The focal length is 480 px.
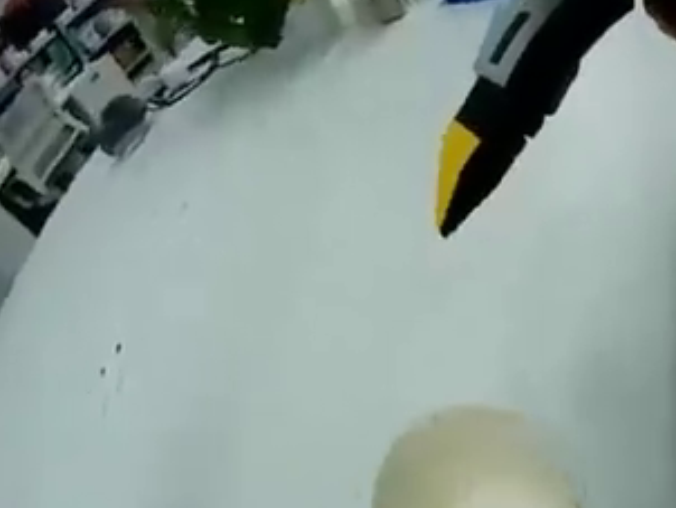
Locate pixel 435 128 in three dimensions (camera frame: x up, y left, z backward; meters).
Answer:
(0.132, -0.094, -0.477)

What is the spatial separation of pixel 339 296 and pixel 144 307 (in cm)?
27.0

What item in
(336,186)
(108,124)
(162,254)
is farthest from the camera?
(108,124)

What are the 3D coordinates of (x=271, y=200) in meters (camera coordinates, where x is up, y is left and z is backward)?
(0.060, 0.074, -0.524)

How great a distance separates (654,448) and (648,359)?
0.196 ft

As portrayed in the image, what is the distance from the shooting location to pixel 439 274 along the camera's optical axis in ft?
1.172

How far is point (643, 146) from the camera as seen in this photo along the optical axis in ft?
1.151

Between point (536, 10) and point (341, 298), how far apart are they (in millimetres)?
273

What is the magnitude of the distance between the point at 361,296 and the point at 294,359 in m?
0.073

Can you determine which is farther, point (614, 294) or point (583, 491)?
point (614, 294)

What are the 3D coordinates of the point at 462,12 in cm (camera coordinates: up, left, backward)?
(38.4, -16.0, -65.8)

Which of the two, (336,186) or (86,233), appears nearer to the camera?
(336,186)

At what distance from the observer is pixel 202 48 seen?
1.142m

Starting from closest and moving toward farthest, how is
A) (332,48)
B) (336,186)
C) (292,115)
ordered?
(336,186) → (292,115) → (332,48)

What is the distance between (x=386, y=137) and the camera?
0.503 meters

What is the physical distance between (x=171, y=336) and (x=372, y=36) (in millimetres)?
533

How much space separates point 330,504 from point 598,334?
213 millimetres

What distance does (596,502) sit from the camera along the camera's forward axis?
0.209 meters

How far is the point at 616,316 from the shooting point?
27.2cm

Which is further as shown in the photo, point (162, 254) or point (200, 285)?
point (162, 254)

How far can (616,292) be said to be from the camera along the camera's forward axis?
0.282 metres

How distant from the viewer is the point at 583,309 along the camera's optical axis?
0.939 ft

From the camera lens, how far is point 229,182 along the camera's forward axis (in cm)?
59.7
